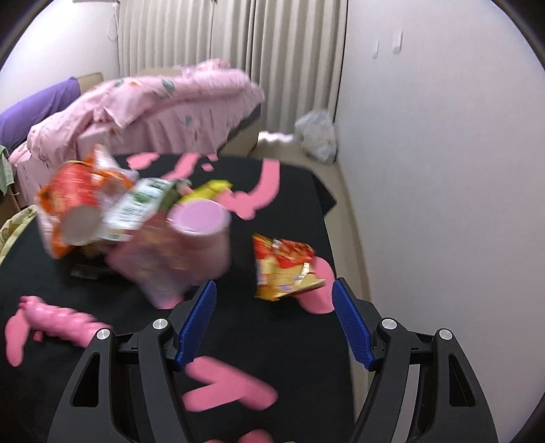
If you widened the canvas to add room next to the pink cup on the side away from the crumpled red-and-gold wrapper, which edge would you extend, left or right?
left

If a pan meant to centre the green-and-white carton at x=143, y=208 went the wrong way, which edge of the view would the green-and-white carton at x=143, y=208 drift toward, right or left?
left

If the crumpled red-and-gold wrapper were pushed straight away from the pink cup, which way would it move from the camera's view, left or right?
right

